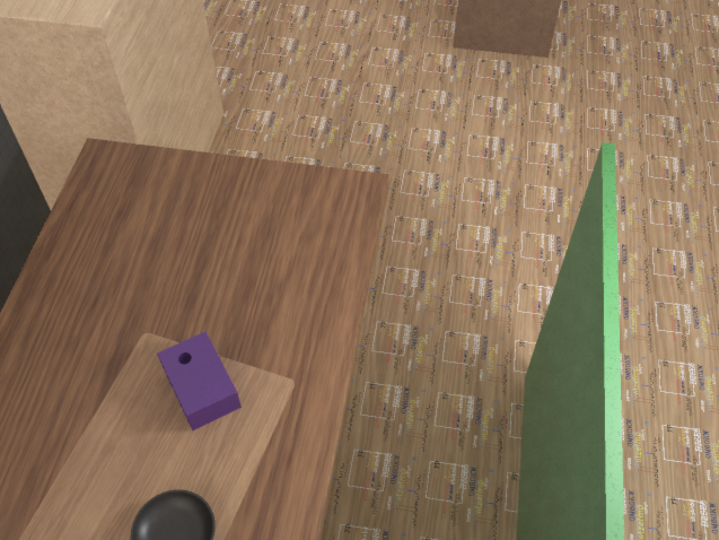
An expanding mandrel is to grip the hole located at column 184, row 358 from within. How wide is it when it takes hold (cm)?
2 cm.

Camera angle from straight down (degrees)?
36°.

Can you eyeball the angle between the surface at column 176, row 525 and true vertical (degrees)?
90°.

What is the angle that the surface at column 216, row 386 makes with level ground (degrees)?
0°.

